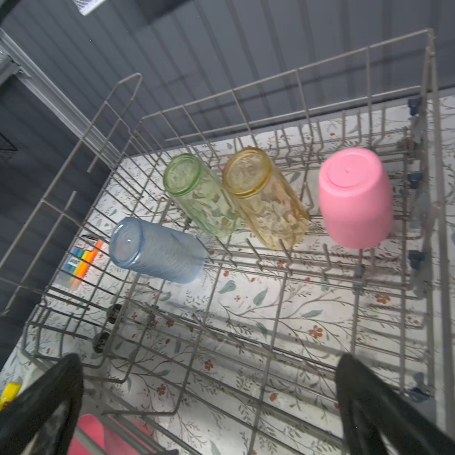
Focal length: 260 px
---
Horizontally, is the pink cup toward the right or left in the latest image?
right
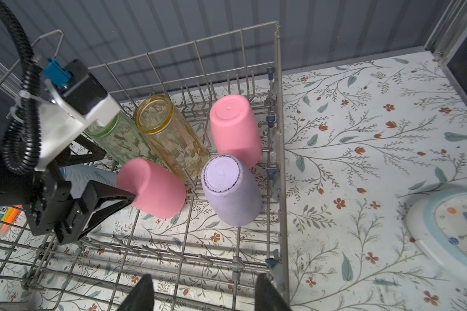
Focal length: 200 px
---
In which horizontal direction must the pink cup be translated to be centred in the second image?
right
